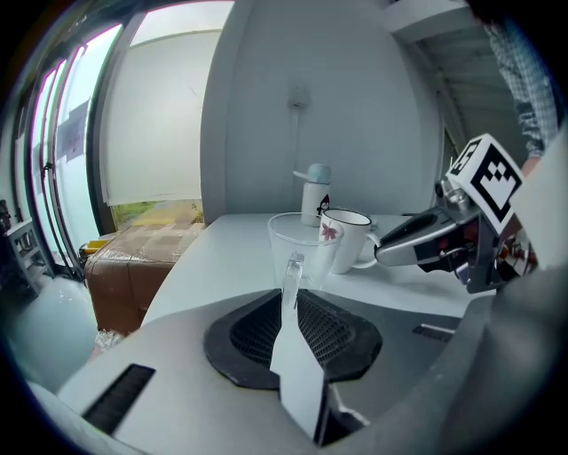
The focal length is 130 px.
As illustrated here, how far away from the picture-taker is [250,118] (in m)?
0.422

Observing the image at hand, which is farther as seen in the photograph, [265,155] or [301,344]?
[265,155]

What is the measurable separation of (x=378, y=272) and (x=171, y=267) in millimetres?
470

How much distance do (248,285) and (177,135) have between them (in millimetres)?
892

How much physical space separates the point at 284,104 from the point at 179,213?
91.2 centimetres

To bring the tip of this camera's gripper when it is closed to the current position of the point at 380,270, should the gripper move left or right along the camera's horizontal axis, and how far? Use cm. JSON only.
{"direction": "right", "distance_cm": 18.2}

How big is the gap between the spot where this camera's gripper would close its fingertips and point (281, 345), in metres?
0.074

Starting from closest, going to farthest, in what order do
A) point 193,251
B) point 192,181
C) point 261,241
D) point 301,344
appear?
point 301,344
point 193,251
point 261,241
point 192,181

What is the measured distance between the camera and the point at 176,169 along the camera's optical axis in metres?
0.620

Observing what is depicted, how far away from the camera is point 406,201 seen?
839 millimetres

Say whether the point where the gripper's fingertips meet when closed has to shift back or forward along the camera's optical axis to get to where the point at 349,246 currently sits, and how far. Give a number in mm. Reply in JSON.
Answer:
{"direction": "forward", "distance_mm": 74}

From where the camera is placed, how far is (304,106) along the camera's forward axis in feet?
1.492

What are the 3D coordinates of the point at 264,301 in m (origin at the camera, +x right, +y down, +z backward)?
(-0.014, 0.050, -0.080)

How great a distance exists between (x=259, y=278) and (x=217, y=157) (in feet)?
1.490

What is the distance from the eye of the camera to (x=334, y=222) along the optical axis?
178 millimetres

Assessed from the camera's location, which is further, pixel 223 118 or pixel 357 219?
pixel 223 118

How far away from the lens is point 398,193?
792 mm

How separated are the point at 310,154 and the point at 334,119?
0.220 metres

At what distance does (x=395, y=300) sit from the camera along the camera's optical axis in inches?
6.34

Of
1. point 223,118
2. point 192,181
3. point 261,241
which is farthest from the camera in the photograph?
point 192,181

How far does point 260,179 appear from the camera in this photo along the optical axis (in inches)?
20.59

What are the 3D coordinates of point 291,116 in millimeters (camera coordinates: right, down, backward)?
(24, -446, -461)

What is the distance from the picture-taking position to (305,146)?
525 mm

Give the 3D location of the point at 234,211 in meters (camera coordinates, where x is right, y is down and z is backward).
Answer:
(-0.211, -0.060, -0.533)

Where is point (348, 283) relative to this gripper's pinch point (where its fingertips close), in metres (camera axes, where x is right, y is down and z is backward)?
(0.097, 0.043, -0.092)

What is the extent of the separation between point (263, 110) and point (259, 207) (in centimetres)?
39.5

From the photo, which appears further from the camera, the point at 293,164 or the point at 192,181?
the point at 192,181
